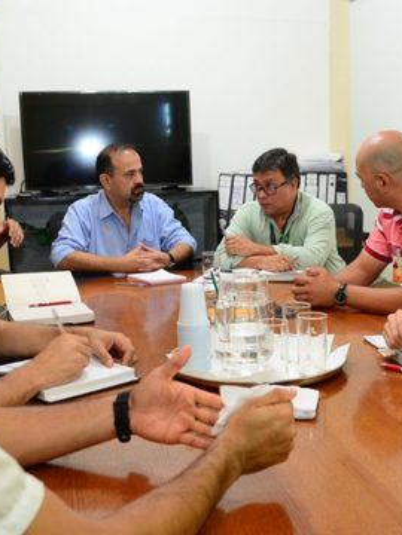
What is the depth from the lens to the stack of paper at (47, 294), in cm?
237.9
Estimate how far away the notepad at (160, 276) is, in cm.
291.6
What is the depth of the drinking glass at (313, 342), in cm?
156.2
